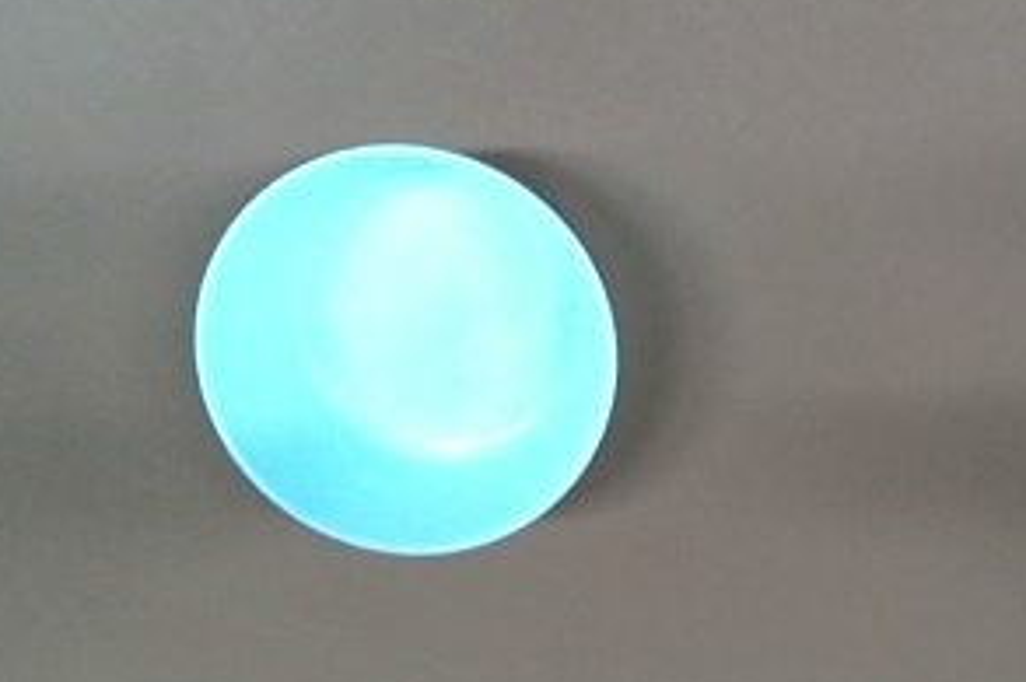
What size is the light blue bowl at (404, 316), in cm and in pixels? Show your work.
Physical span ~ 12.1 cm
Edges: (197, 349), (614, 349)
Span in pixels = 614 - 197 = 417 px
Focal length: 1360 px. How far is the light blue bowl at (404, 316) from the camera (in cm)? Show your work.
Depth = focal length * physical span / span in pixels = 1360 * 12.1 / 417 = 39.5 cm
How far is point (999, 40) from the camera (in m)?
0.400
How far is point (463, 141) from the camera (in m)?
0.413
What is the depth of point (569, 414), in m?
0.406
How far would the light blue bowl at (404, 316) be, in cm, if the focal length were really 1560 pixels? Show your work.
Depth = focal length * physical span / span in pixels = 1560 * 12.1 / 417 = 45.3 cm
